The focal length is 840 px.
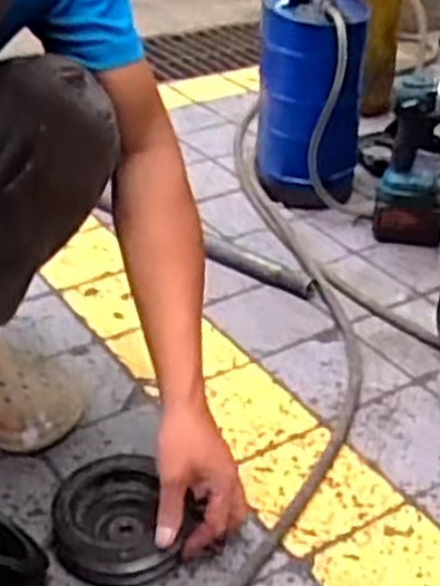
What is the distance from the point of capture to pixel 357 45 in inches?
55.56

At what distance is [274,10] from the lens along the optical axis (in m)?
1.490

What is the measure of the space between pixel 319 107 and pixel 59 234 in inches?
27.44

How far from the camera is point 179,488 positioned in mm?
791

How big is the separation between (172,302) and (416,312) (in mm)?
522

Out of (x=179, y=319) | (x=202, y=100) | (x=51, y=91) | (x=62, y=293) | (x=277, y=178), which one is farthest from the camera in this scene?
(x=202, y=100)

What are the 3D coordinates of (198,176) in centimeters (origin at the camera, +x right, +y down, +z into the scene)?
(-4.1, -22.9, 167.3)

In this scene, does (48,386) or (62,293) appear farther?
(62,293)

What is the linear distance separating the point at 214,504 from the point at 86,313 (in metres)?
0.531

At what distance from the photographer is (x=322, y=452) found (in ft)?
3.230

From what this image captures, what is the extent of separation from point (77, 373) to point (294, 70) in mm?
669

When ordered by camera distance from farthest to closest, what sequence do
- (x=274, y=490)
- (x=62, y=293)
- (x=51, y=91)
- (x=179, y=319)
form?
(x=62, y=293)
(x=274, y=490)
(x=179, y=319)
(x=51, y=91)

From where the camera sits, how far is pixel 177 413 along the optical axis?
0.814 meters

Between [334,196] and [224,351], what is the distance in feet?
1.594

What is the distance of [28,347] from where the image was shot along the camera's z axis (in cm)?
117.5

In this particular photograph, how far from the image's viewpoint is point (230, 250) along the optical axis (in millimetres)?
1379

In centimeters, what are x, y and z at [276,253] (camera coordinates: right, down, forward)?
(9.4, -6.4, 138.2)

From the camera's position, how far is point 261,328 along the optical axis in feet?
3.982

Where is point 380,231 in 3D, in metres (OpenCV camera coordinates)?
(0.274, -0.105, 1.427)

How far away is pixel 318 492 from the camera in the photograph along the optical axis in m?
0.928

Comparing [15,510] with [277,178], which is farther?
[277,178]

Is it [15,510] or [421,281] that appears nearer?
[15,510]

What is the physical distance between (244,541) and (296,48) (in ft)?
2.860
